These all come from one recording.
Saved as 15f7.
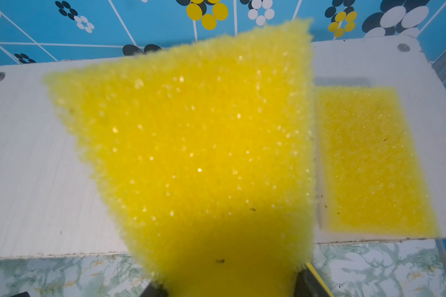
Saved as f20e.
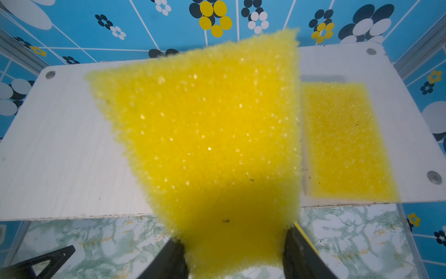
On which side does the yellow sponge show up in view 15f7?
Right
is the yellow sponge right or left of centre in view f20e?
Right
